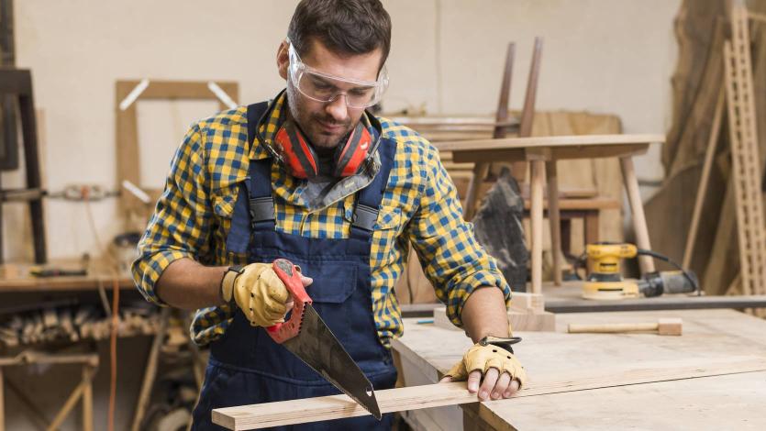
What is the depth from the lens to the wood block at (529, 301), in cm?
300.4
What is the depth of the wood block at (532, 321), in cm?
295.3
